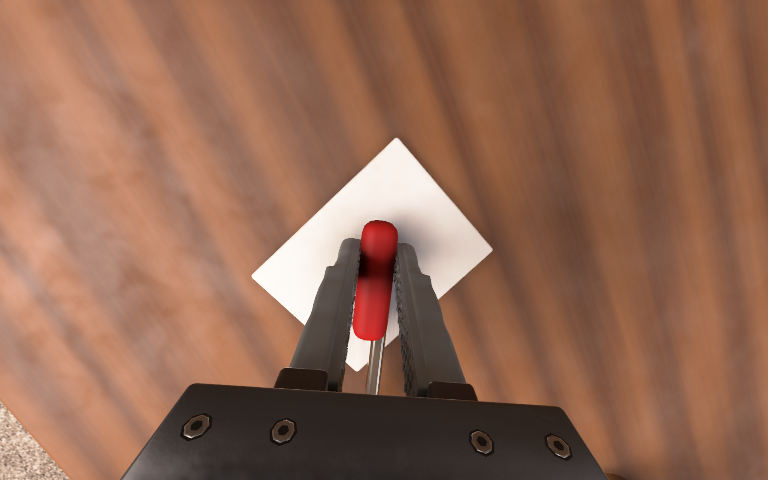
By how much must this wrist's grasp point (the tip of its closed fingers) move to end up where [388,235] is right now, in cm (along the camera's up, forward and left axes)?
(1.1, -2.0, -0.7)

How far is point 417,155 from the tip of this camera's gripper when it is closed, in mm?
68

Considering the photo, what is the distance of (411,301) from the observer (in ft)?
0.360

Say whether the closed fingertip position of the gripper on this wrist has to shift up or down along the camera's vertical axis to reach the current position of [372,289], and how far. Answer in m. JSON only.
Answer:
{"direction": "down", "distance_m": 0.020}

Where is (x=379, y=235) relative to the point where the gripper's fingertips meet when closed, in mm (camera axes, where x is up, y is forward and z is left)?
(11, -21, -2)

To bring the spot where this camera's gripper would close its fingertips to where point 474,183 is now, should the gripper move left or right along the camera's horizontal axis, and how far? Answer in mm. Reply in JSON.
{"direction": "right", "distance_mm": 64}

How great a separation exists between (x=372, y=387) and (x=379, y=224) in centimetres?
10.2

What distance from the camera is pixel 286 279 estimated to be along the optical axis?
0.178 m

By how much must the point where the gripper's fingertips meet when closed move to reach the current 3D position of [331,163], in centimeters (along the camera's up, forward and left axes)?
(5.6, 0.4, 2.9)

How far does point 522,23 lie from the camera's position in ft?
0.547

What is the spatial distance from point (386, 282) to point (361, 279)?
0.046ft

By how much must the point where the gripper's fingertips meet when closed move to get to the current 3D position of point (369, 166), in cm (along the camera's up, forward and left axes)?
(5.4, 0.2, 0.5)

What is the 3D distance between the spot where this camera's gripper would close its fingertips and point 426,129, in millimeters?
84

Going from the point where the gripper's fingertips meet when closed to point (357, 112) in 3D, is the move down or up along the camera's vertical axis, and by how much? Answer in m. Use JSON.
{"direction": "up", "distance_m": 0.087}

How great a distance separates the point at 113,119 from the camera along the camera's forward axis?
0.158 m

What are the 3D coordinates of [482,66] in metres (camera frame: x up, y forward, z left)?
(0.108, 0.169, -0.061)

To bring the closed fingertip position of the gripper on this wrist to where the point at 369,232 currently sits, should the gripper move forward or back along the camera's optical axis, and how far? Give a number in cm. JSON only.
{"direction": "back", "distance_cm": 2.0}

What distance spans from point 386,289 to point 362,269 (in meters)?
0.018

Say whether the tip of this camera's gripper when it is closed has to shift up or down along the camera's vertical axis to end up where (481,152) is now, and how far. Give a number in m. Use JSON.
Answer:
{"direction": "up", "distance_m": 0.065}

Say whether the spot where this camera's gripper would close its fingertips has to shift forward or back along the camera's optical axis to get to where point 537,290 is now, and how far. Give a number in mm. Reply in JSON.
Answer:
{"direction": "forward", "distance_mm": 30}
